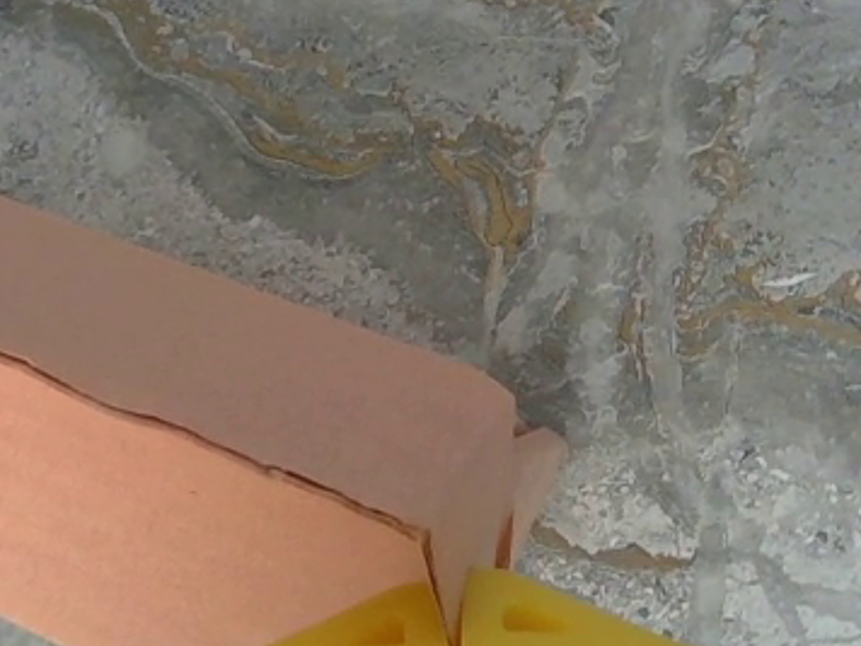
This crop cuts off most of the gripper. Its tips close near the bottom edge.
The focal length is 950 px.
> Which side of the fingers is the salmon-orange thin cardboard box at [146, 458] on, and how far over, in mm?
35 mm left.
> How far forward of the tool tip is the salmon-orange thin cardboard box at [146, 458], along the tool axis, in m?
~0.018 m.
